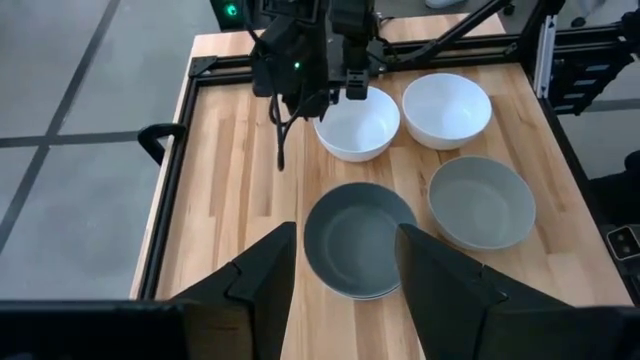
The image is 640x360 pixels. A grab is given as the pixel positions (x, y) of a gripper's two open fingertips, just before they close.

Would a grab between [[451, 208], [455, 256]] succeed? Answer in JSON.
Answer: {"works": false, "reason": "off_balance"}

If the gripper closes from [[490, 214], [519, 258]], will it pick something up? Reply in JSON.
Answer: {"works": true}

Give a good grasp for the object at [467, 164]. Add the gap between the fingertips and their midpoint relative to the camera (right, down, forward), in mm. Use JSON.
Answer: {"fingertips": [[422, 179], [468, 200]], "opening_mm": 80, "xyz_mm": [208, 12, 547]}

